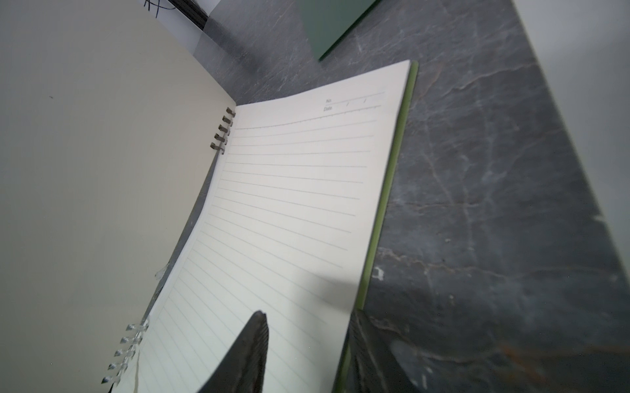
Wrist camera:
In the eye-in-hand camera, the up/down gap between the gripper's aim and the dark green notebook located at x=329, y=17 is 132 mm up.
Along the gripper's pointing direction, the dark green notebook located at x=329, y=17 lies ahead of the fingertips by 171 mm.
The side of the gripper that the cream top page located at x=274, y=251 is on is the left.
